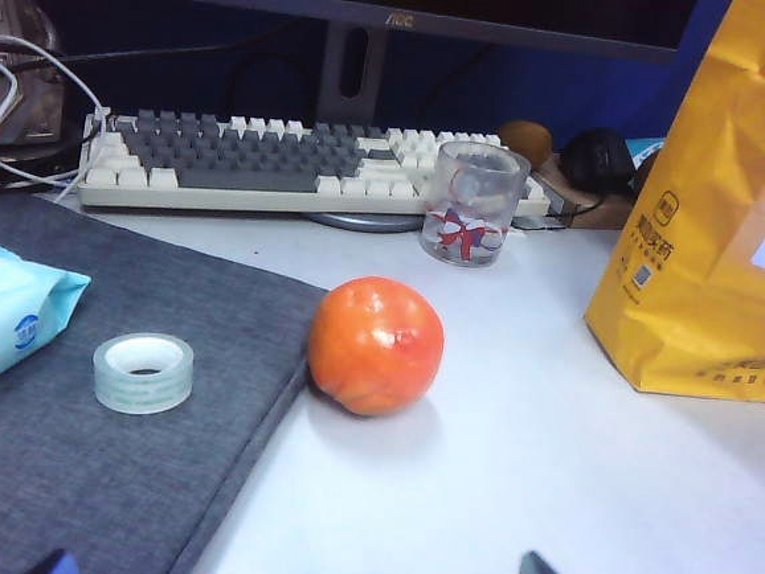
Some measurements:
need width of the glossy reddish-orange orange at (377, 336)
(Unit: inches) 2.8 in
Between the keyboard at (166, 159) and the glossy reddish-orange orange at (377, 336), what's the distance, in inches? 12.6 in
Identify whichever of the keyboard at (166, 159) and the bag at (675, 314) lies farther from the camera. The keyboard
